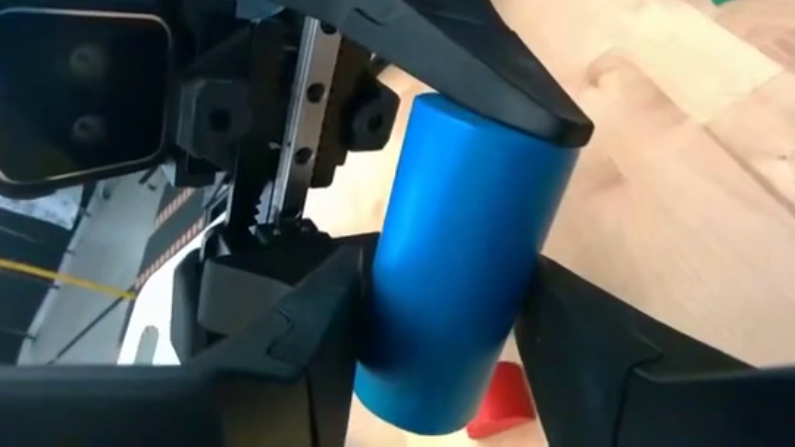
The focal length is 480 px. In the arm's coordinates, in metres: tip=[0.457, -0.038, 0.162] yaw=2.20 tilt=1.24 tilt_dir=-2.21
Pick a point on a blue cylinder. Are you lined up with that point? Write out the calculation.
Blue cylinder: pixel (481, 175)
Spot straight below the gripper: (683, 438)
Gap right in the image ≈ 0.028 m, after correcting for the viewing angle (in raw pixels, the point is left of the landing spot)
Gap up in the image ≈ -0.009 m, after correcting for the viewing angle (in raw pixels, the point is above the landing spot)
Image right, in the arm's axes = (cos(yaw), sin(yaw)) = (cos(2.20), sin(2.20)) = (-0.589, 0.808)
Image up, in the arm's axes = (-sin(yaw), cos(yaw)) = (-0.808, -0.589)
Move = gap right * image right + gap up * image up = 0.028 * (-0.589, 0.808) + (-0.009) * (-0.808, -0.589) = (-0.009, 0.028) m
Target = tip + move = (0.457, -0.038) + (-0.009, 0.028) = (0.448, -0.010) m
Length of the move = sqrt((-0.009)^2 + 0.028^2) = 0.029 m
Lined up (within 0.02 m)? 0.029 >= 0.02, so no
